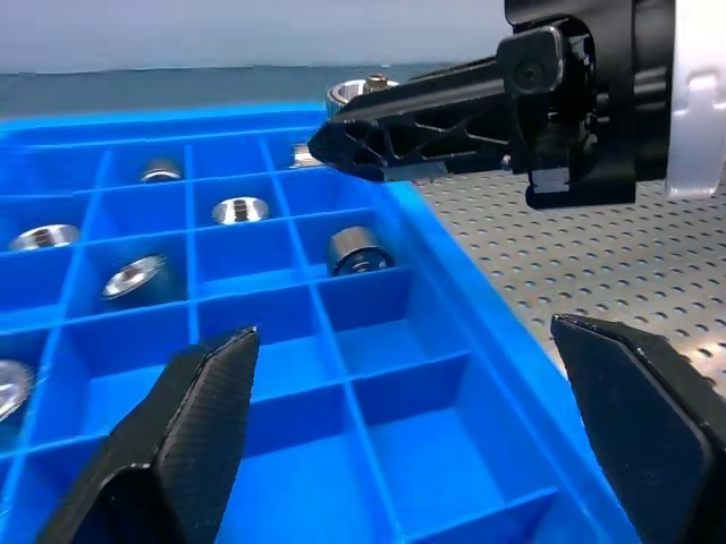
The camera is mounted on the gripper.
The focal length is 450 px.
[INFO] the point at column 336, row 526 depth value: 15.7 centimetres
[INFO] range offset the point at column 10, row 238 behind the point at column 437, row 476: 6.8 centimetres
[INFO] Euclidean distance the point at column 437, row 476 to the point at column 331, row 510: 4.2 centimetres
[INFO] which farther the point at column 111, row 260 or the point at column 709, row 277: the point at column 709, row 277
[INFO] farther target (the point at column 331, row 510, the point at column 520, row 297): the point at column 520, row 297
